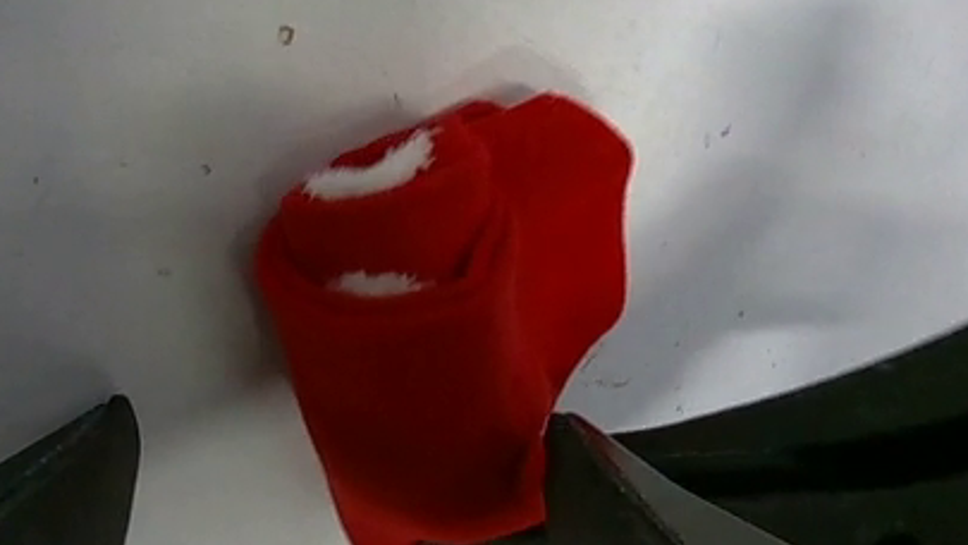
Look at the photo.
> Test item: indicate whether the red sock near (438, 299) is located left or right of the gripper.
a) right
b) left
a
